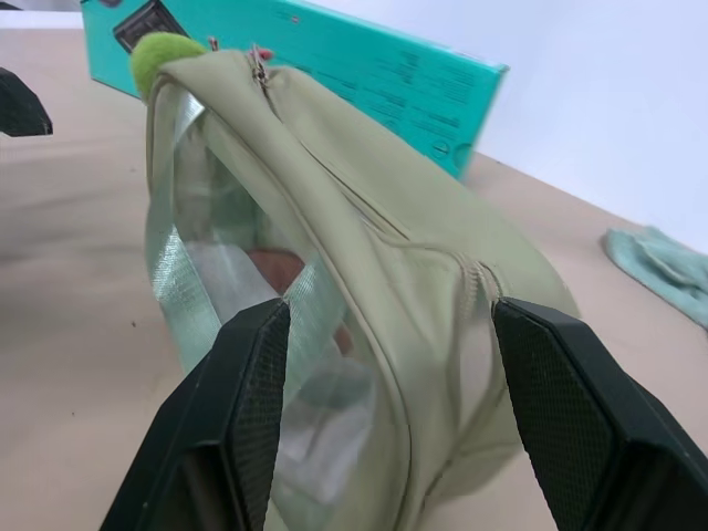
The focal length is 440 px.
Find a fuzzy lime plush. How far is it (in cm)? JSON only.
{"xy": [158, 49], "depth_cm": 21.3}
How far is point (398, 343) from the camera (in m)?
0.104
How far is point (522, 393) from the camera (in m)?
0.085
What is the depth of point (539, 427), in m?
0.078
